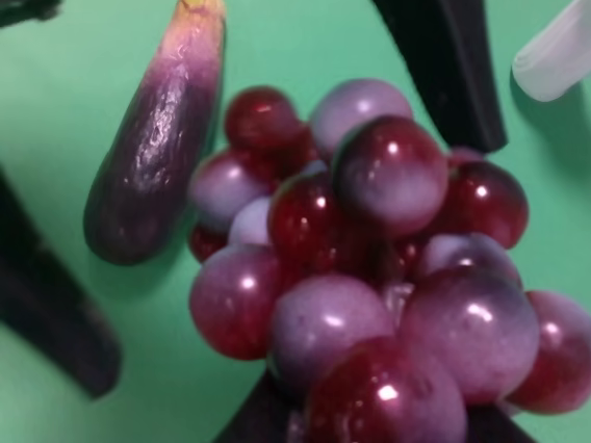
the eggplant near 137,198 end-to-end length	15.3 cm
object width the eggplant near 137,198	4.2 cm
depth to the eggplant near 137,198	29.8 cm
